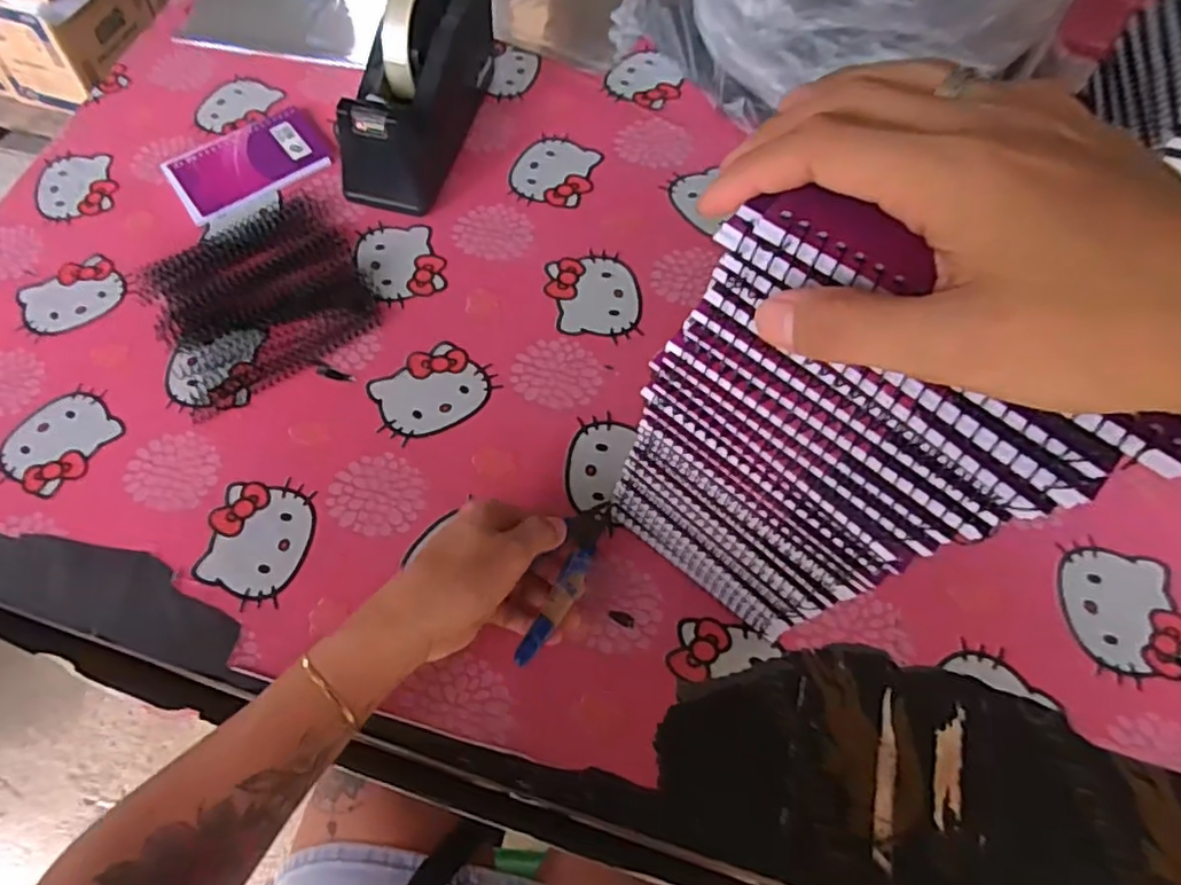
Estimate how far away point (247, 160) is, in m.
0.62
